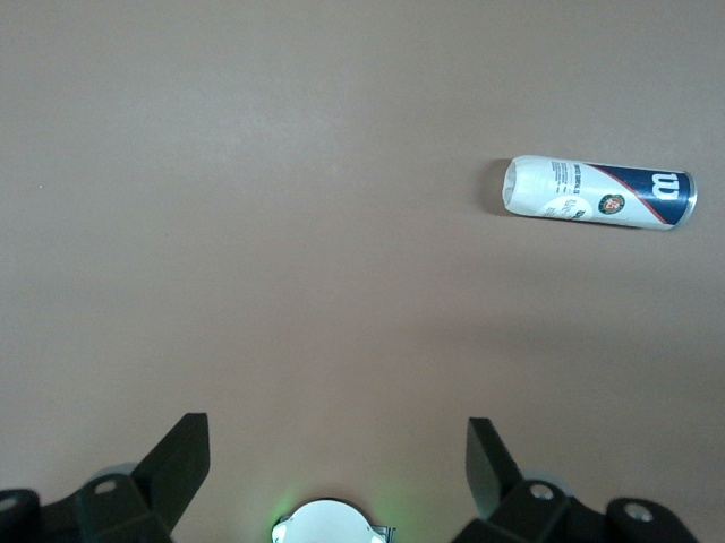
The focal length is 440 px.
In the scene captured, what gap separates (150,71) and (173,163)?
12.5cm

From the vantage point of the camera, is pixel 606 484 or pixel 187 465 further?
pixel 606 484

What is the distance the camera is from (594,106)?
1.889ft

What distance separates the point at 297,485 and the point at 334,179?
49.8 cm

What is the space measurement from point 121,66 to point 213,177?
0.630ft

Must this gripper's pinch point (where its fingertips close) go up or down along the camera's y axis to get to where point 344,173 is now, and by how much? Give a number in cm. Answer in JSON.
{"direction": "up", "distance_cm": 20.5}

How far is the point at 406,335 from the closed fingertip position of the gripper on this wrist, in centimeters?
49.6

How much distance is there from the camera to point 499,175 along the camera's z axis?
60.1 cm

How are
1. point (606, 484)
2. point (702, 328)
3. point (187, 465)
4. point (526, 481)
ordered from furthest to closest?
point (606, 484), point (702, 328), point (187, 465), point (526, 481)

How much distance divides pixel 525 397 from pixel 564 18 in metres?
0.526

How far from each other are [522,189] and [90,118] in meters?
0.600

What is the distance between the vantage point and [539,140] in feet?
1.929

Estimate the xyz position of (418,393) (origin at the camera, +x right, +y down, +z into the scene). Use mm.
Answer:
(80, 179, 672)

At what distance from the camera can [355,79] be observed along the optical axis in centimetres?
58.6

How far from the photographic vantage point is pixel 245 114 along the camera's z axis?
0.604 meters

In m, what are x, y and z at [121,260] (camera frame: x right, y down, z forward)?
(-0.368, -0.024, 0.658)

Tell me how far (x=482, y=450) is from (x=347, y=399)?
0.572 m

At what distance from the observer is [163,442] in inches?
5.01

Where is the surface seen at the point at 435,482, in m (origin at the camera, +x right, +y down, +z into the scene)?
(0.112, 0.332, 0.702)

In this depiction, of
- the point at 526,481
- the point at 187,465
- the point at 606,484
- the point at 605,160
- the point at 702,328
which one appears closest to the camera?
the point at 526,481

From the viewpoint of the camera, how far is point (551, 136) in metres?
0.586

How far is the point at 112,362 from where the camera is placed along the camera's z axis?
69.4cm

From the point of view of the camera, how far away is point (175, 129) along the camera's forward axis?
613 mm

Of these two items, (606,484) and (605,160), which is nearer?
(605,160)

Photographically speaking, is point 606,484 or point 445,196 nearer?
point 445,196

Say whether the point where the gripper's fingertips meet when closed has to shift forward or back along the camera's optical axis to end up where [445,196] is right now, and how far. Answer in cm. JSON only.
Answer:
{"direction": "forward", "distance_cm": 44.6}

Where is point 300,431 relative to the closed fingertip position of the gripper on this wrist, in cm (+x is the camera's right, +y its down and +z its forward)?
(-9.4, 18.5, 53.4)
